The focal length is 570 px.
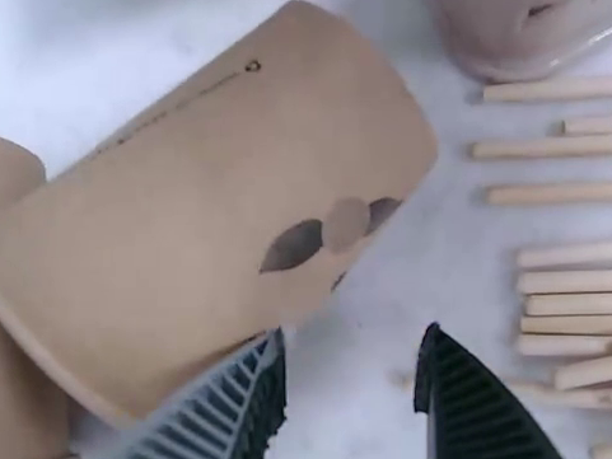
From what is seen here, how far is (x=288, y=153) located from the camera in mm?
109

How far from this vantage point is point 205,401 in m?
0.099

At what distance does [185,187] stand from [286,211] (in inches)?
0.76

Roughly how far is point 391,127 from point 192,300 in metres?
0.052

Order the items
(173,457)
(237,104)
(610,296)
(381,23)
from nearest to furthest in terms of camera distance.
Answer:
(173,457)
(237,104)
(610,296)
(381,23)

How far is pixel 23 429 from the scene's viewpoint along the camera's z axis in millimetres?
135

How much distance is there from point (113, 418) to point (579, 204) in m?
0.121

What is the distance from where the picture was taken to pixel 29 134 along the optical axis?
0.192m

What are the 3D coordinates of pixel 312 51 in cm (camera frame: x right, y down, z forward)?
(0.1, -3.4, 11.1)

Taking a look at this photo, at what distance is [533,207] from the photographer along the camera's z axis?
0.151m

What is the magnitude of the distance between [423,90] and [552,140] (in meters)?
0.037

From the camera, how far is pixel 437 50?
0.163 meters

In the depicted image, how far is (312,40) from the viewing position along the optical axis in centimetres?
11.2

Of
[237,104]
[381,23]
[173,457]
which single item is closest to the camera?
[173,457]

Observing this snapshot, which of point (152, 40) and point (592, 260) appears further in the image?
point (152, 40)

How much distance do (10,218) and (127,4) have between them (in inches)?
4.12

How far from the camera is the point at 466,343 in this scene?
150 millimetres

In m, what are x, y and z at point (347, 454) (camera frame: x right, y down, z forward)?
(0.011, 0.060, 0.153)

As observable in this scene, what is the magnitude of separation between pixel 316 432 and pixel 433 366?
5.7 centimetres

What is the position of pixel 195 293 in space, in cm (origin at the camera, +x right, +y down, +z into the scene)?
(-2.1, 1.2, 10.7)

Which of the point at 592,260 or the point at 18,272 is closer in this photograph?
the point at 18,272

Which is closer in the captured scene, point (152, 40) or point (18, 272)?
point (18, 272)

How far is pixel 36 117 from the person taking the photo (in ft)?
0.630
